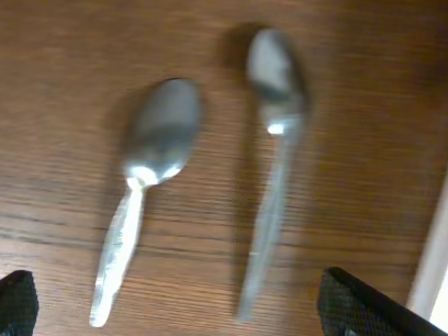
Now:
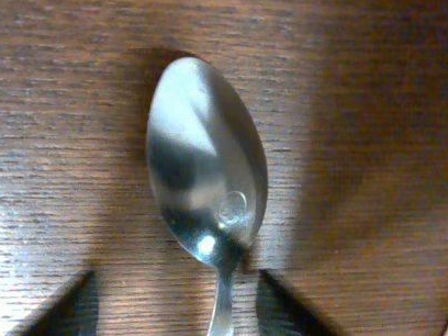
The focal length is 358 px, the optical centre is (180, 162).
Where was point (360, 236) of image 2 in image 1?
[364, 156]
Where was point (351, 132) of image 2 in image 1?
[357, 81]
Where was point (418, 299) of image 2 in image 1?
[406, 213]
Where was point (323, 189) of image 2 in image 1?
[340, 118]
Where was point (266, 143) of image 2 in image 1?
[306, 84]
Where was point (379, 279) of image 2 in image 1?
[377, 192]
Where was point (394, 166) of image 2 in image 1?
[384, 107]
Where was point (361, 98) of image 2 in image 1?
[363, 60]
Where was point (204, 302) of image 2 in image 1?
[258, 195]
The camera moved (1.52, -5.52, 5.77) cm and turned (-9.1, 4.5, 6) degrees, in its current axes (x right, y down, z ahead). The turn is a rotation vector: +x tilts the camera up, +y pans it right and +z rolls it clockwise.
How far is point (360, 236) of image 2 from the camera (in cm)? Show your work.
Same point in image 1: (364, 156)
Lens distortion: small
Without the rotation = (364, 156) rotated by (9.1, -4.5, -6) degrees = (328, 82)
Parallax in y = 82 - 236 = -154 px
Pixels from centre = 82 - 162 = -80 px
Depth = (focal length · move down - pixels from centre · move ahead) / parallax = (358 · (-5.52) - (-80) · 5.77) / (-154) = (-1976.16 - (-461.6)) / (-154) = -1514.56 / (-154) = 9.8 cm
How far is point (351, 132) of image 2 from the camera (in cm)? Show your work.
Same point in image 1: (357, 81)
Lens distortion: small
Without the rotation = (357, 81) rotated by (9.1, -4.5, -6) degrees = (319, 5)
Parallax in y = 5 - 132 = -127 px
Pixels from centre = 5 - 162 = -157 px
Depth = (focal length · move down - pixels from centre · move ahead) / parallax = (358 · (-5.52) - (-157) · 5.77) / (-127) = (-1976.16 - (-905.89)) / (-127) = -1070.27 / (-127) = 8.4 cm
